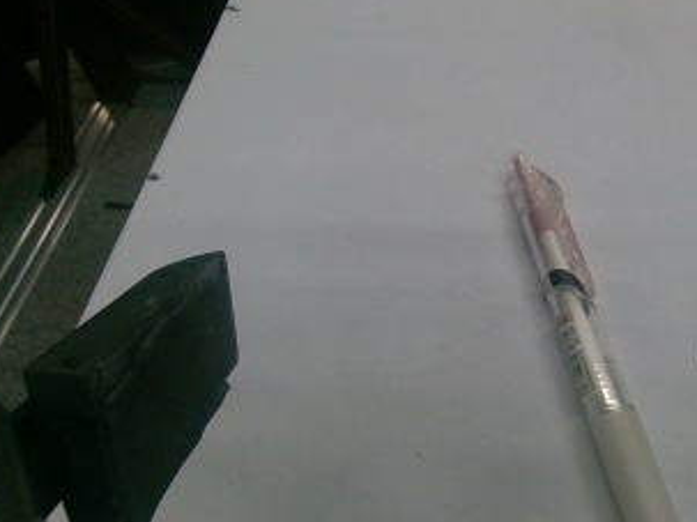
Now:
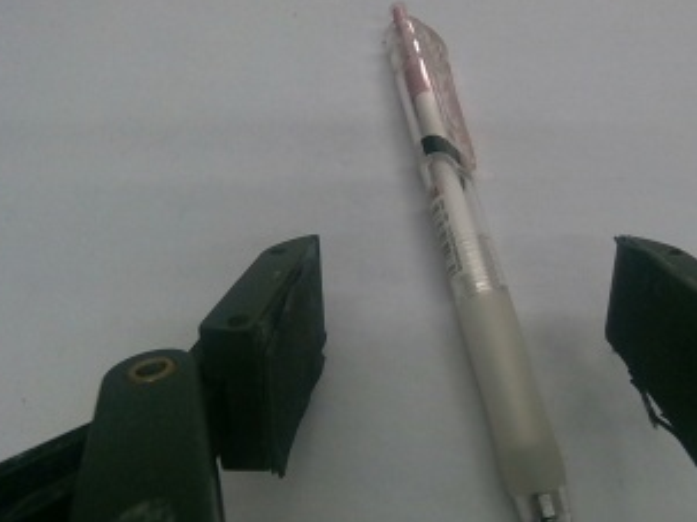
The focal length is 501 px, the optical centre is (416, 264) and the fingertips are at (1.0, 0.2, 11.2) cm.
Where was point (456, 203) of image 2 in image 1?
[584, 330]
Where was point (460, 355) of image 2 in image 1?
[593, 464]
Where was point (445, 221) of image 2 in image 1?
[575, 345]
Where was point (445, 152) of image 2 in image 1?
[569, 284]
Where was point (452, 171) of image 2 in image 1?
[576, 300]
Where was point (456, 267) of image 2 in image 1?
[588, 387]
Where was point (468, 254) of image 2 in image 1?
[598, 375]
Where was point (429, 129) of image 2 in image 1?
[554, 264]
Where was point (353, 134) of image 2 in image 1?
[484, 263]
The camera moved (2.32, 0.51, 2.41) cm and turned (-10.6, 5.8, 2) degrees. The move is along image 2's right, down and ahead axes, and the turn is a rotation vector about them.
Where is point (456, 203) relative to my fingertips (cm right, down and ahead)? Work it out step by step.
Match in image 1: (584, 330)
Lens distortion: small
Without the rotation = (584, 330) rotated by (10.6, -5.8, -2) degrees = (529, 231)
Parallax in x = 529 − 456 = 73 px
Pixels from centre = 529 − 416 = 113 px
Depth = (focal length × move right − pixels from centre × move ahead) / parallax = (501 × 2.32 − 113 × 2.41) / 73 = (1162.32 − 272.33) / 73 = 889.99 / 73 = 12.2 cm
Right of the camera = (x − centre x) × depth / focal length = (456 − 416) × 12.2 / 501 = 1.0 cm
Down from the camera = (y − centre y) × depth / focal length = (203 − 264) × 12.2 / 501 = -1.5 cm
Offset = (right, down, depth) − fingertips = (1.0, -1.5, 12.2) − (1.0, 0.2, 11.2) = (0.0, -1.7, 1.0) cm
Is that point where the fingertips would close? no
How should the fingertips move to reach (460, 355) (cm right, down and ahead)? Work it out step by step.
Match in image 1: (593, 464)
Lens distortion: small
Without the rotation = (593, 464) rotated by (10.6, -5.8, -2) degrees = (535, 354)
Parallax in x = 535 − 460 = 75 px
Pixels from centre = 535 − 416 = 119 px
Depth = (focal length × move right − pixels from centre × move ahead) / parallax = (501 × 2.32 − 119 × 2.41) / 75 = (1162.32 − 286.79) / 75 = 875.53 / 75 = 11.7 cm
Right of the camera = (x − centre x) × depth / focal length = (460 − 416) × 11.7 / 501 = 1.0 cm
Down from the camera = (y − centre y) × depth / focal length = (355 − 264) × 11.7 / 501 = 2.1 cm
Offset = (right, down, depth) − fingertips = (1.0, 2.1, 11.7) − (1.0, 0.2, 11.2) = (0.0, 1.9, 0.5) cm
Is that point where the fingertips would close? no
